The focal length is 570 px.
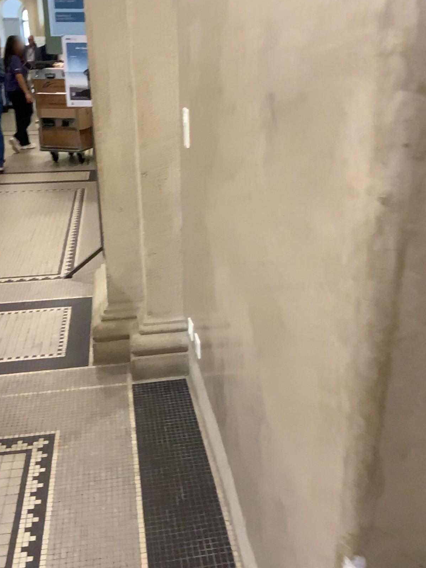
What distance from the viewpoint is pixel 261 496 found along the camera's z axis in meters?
1.36

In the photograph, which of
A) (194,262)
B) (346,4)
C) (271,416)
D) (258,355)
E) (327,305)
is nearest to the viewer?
(346,4)

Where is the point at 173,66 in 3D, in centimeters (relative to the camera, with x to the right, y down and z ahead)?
(-16, -86, 221)

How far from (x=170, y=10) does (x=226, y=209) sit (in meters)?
1.06

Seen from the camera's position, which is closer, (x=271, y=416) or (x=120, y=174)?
(x=271, y=416)

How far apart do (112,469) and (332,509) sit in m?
1.41

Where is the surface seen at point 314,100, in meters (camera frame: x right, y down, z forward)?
(0.15, -0.27, 0.81)

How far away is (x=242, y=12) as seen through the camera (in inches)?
47.1

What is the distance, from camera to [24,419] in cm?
240

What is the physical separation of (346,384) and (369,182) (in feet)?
0.91

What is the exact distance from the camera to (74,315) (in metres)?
3.25

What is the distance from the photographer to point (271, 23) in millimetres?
994

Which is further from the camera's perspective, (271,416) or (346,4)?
(271,416)

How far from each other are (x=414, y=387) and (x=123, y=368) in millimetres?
2148

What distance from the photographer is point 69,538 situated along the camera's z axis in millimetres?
1825

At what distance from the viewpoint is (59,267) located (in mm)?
3986

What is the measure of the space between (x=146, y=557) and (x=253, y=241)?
3.57 feet

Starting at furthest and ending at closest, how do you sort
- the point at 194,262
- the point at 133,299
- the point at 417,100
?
1. the point at 133,299
2. the point at 194,262
3. the point at 417,100

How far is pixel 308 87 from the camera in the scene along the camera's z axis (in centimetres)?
83

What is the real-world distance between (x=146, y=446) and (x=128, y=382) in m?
0.47

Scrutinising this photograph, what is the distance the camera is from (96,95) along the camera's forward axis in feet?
7.94

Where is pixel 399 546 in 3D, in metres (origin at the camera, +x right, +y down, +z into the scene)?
(0.26, 0.37, 0.82)

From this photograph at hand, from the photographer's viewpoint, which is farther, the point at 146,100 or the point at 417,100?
the point at 146,100
